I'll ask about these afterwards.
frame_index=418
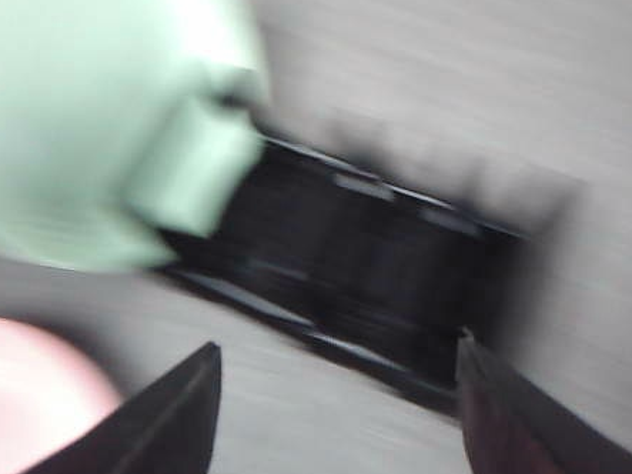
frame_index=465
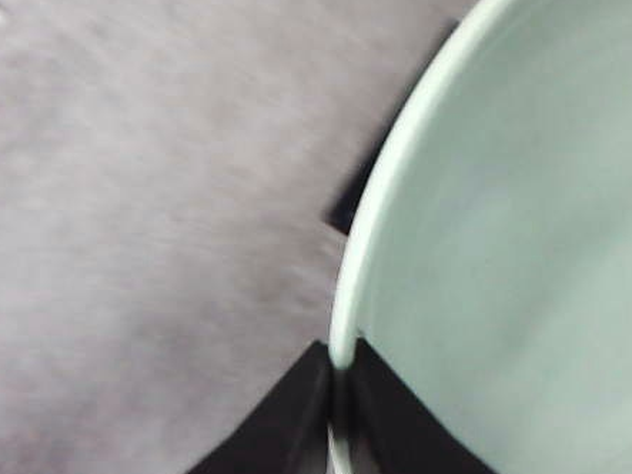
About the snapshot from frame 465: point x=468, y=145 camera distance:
13.3 cm
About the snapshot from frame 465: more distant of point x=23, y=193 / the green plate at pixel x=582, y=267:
point x=23, y=193
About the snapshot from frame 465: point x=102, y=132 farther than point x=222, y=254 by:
9.0 cm
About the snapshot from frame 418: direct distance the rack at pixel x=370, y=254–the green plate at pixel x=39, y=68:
20.1 cm
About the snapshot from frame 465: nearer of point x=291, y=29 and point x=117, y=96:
point x=291, y=29
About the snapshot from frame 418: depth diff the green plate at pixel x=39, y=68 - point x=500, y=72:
-10.7 cm
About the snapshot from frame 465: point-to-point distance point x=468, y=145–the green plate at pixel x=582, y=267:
5.4 cm
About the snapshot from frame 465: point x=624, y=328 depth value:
17.4 cm
